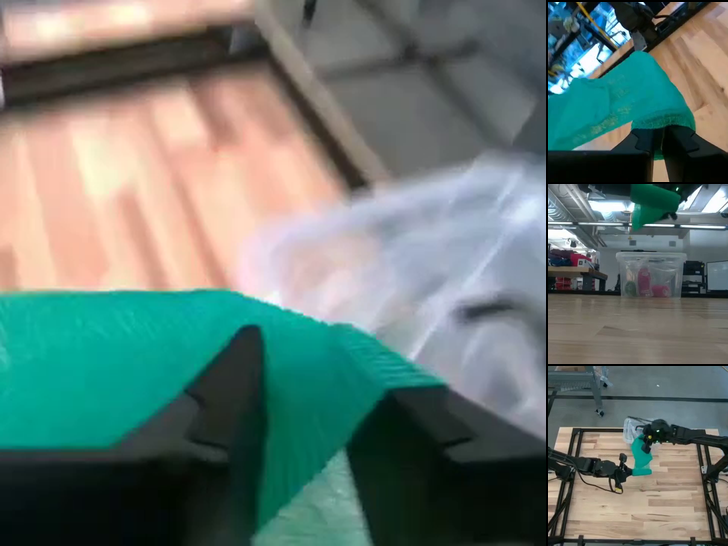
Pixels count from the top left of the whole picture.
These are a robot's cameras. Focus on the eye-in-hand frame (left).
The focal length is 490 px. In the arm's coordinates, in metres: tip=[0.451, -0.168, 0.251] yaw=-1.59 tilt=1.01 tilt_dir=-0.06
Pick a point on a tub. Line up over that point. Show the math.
Tub: pixel (515, 289)
Where the gripper would land: (244, 538)
Offset right in the image ≈ 0.140 m
Offset up in the image ≈ 0.102 m
Image right, in the arm's axes = (cos(yaw), sin(yaw)) = (cos(-1.59), sin(-1.59)) = (-0.019, -1.000)
Image up, in the arm's axes = (-sin(yaw), cos(yaw)) = (1.000, -0.019)
Move = offset right * image right + offset up * image up = 0.140 * (-0.019, -1.000) + 0.102 * (1.000, -0.019) = (0.099, -0.142) m
Goal = tip + move = (0.451, -0.168) + (0.099, -0.142) = (0.550, -0.310) m
Distance to move = sqrt(0.099^2 + (-0.142)^2) = 0.173 m
Already lined up (within 0.02 m)? 0.173 >= 0.02, so no
